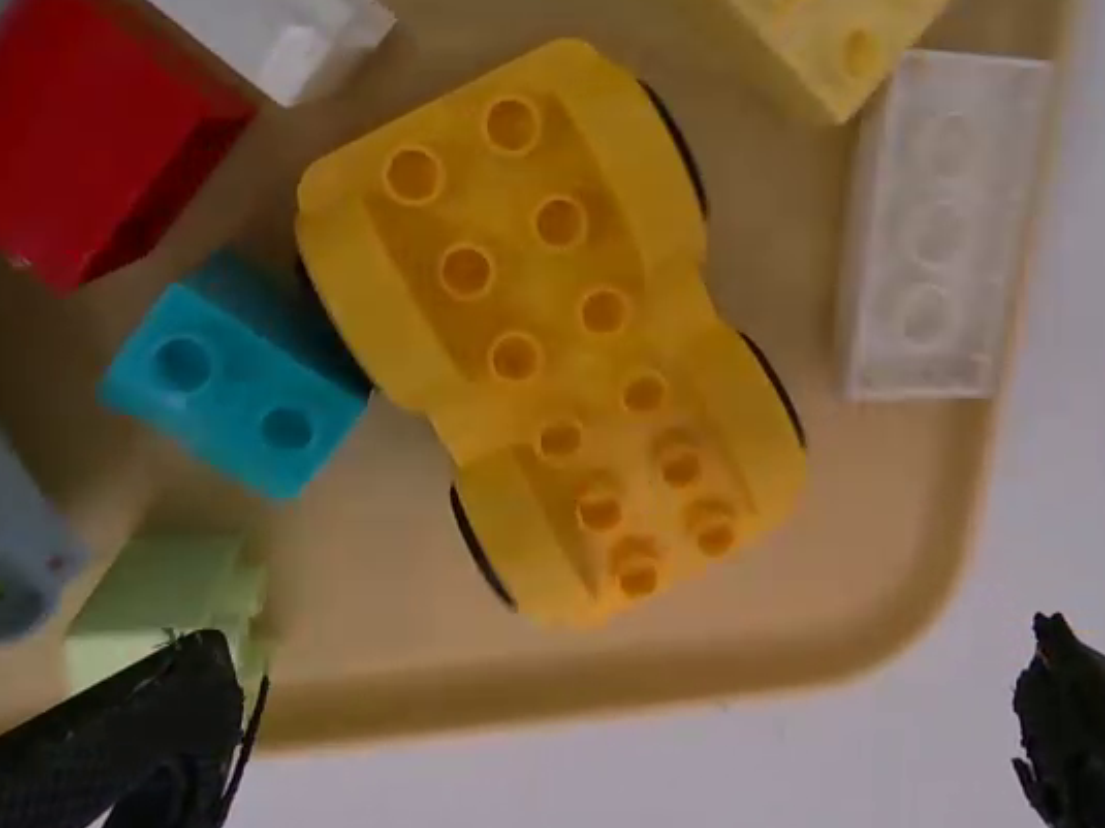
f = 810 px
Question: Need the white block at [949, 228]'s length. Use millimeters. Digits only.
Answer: 65

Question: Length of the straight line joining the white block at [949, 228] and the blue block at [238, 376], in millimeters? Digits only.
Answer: 127

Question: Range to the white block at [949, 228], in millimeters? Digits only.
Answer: 154

